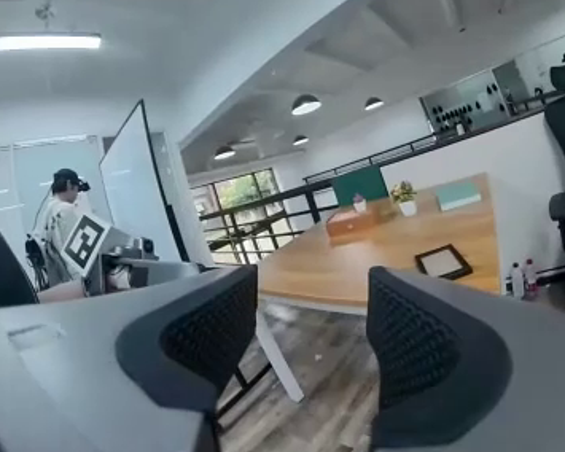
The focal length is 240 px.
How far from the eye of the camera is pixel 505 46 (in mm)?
2913

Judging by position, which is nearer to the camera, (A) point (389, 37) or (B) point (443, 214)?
(B) point (443, 214)

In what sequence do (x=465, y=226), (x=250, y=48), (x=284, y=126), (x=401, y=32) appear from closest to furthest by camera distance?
(x=465, y=226) < (x=250, y=48) < (x=401, y=32) < (x=284, y=126)

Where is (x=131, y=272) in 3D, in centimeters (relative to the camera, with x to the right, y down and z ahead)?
(-15.5, 5.5, 24.1)

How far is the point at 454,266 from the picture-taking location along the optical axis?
0.502 metres

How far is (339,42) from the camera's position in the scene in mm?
3626

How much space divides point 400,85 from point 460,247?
620.1cm

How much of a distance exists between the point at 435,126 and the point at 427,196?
5.891 metres

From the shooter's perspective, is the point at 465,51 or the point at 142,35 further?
the point at 465,51

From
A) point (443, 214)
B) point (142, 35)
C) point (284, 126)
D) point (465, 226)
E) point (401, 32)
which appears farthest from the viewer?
point (284, 126)

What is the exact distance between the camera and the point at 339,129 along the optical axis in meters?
6.699

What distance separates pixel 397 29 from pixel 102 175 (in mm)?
5384

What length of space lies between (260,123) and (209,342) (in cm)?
666.1

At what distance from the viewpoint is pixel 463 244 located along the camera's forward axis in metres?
0.576

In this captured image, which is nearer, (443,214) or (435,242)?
(435,242)

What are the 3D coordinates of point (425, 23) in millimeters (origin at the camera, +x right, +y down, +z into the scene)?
(2884, -3918, 3134)

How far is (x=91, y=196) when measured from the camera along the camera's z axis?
2711mm

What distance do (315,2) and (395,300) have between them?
2.034 m

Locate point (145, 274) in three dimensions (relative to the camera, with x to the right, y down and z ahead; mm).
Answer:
(-138, 54, 240)

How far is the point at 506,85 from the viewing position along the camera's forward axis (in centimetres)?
349.9

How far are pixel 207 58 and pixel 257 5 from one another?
1.004 metres

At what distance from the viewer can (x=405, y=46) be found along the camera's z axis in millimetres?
4093

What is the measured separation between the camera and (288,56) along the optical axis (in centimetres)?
174.8
